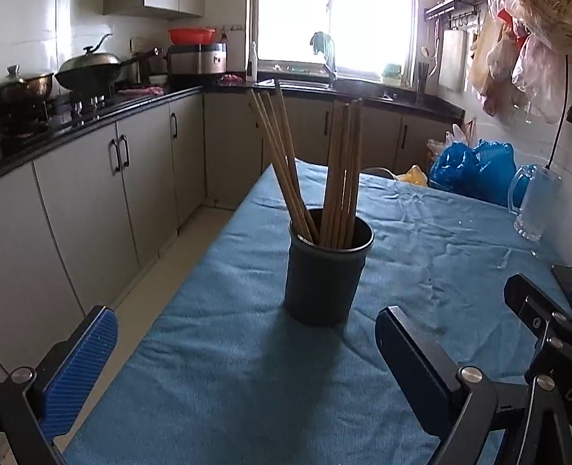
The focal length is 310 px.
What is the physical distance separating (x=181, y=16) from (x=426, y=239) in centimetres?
207.4

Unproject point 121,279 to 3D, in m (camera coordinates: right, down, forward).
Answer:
(-0.686, 0.206, 1.149)

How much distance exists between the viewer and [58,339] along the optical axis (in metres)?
0.790

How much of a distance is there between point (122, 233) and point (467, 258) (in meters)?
1.157

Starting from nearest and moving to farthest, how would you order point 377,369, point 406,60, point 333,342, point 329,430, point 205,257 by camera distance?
point 329,430 → point 377,369 → point 333,342 → point 205,257 → point 406,60

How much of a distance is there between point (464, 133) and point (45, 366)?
1.684m

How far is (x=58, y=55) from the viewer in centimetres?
97.8

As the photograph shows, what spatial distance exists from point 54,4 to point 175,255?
4.759 ft

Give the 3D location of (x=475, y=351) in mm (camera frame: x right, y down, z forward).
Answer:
(225, 139, 289)

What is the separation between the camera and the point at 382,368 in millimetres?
272

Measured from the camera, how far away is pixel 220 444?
19.3 cm

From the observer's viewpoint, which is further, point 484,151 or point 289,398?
point 484,151

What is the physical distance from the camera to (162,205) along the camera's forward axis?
54.68 inches

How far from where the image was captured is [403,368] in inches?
3.50

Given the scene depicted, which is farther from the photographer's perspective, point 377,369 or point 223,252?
point 223,252

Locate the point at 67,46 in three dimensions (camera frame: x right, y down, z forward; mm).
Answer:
(-1045, -917, 1008)

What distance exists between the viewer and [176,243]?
1.567m

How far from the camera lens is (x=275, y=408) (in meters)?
0.228

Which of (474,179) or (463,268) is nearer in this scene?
(463,268)

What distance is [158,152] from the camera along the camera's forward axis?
124.0cm

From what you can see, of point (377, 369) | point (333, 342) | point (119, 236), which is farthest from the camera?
point (119, 236)

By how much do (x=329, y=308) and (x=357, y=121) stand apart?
0.193 m

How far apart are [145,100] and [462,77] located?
5.218 feet
